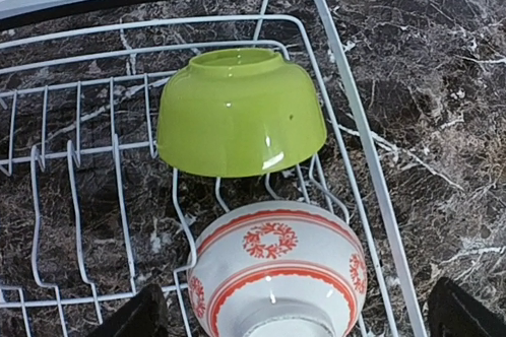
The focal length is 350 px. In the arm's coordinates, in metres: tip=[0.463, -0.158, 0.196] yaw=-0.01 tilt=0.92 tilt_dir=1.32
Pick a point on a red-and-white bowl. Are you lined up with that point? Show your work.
Red-and-white bowl: at (277, 277)
Spot straight below the gripper: (255, 295)
Offset right in the picture ~ 0.011 m
Offset up in the picture ~ 0.009 m
Picture right, in the arm's axes = (cos(yaw), sin(yaw)) = (cos(-0.01), sin(-0.01)) = (1.000, -0.010)
Picture up, in the arm's axes = (-sin(yaw), cos(yaw)) = (0.010, 1.000)
Move = offset right * picture right + offset up * picture up = 0.011 * (1.000, -0.010) + 0.009 * (0.010, 1.000) = (0.011, 0.009) m
New position = tip + move = (0.463, -0.158) + (0.011, 0.009) = (0.474, -0.149) m
Length of the move = sqrt(0.011**2 + 0.009**2) = 0.014 m
Lined up (within 0.02 m)? 0.014 < 0.02, so yes
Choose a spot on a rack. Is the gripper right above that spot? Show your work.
Rack: at (72, 150)
Spot straight below the gripper: (255, 295)
Offset right in the picture ~ -0.133 m
Offset up in the picture ~ 0.092 m
Picture right, in the arm's axes = (cos(yaw), sin(yaw)) = (cos(-0.01), sin(-0.01)) = (1.000, -0.010)
Picture up, in the arm's axes = (-sin(yaw), cos(yaw)) = (0.010, 1.000)
Move = offset right * picture right + offset up * picture up = -0.133 * (1.000, -0.010) + 0.092 * (0.010, 1.000) = (-0.132, 0.093) m
New position = tip + move = (0.463, -0.158) + (-0.132, 0.093) = (0.331, -0.065) m
Length of the move = sqrt((-0.132)**2 + 0.093**2) = 0.161 m
Lined up (within 0.02 m)? 0.161 >= 0.02, so no
